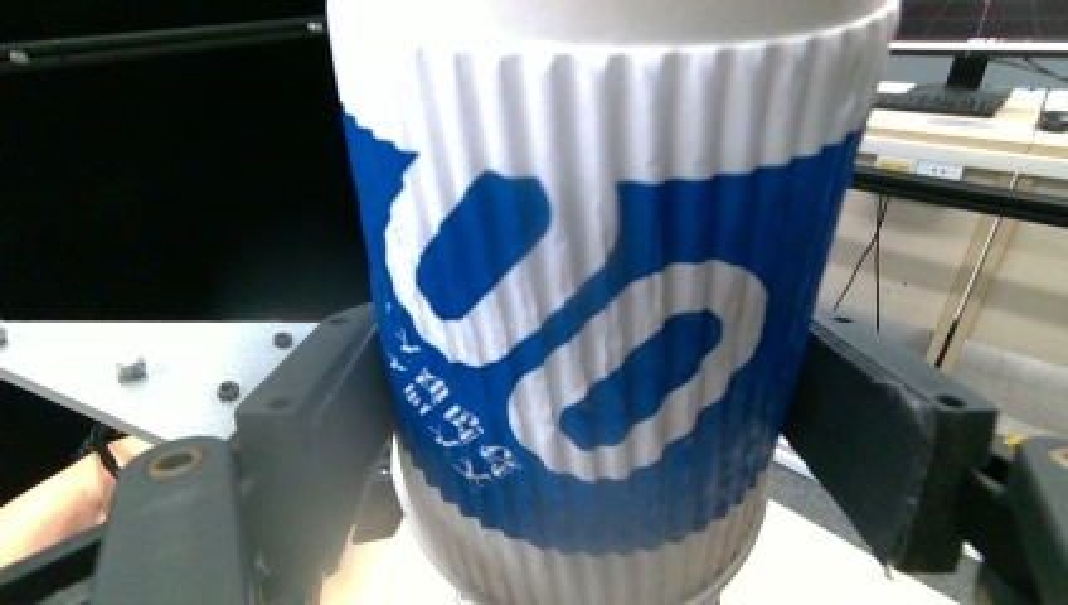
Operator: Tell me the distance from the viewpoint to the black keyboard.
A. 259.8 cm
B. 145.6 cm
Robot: B.
